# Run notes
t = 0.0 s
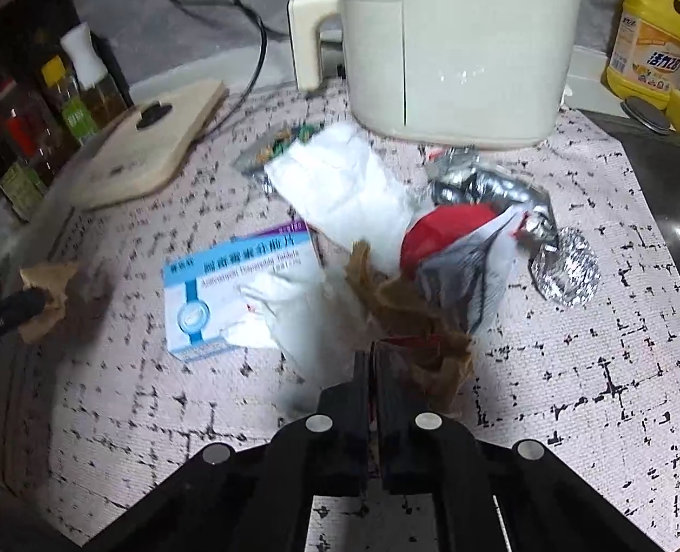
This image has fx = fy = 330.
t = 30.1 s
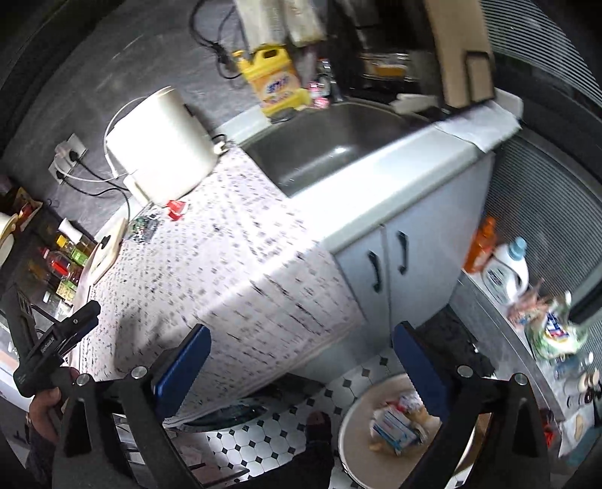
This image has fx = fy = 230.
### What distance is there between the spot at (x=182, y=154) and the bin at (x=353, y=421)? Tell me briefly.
The Euclidean distance from the spot at (x=182, y=154) to the bin at (x=353, y=421) measures 64.7 cm.

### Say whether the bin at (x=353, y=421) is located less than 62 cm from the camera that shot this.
Yes

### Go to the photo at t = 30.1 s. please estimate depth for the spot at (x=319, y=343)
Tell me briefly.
The camera is separated from the spot at (x=319, y=343) by 45.0 cm.

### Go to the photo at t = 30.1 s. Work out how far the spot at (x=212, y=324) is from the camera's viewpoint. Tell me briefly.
The spot at (x=212, y=324) has a depth from the camera of 28.4 cm.

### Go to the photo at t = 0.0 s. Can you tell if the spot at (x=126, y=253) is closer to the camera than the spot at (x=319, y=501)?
No

